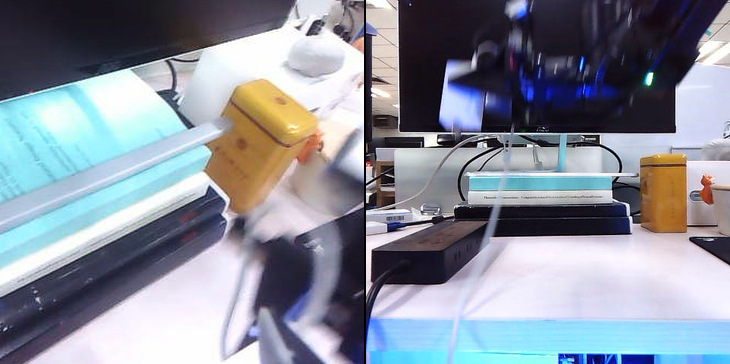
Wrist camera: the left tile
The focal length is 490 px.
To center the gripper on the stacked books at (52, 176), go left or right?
Left.
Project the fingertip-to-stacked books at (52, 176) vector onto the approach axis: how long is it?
27.1 cm.
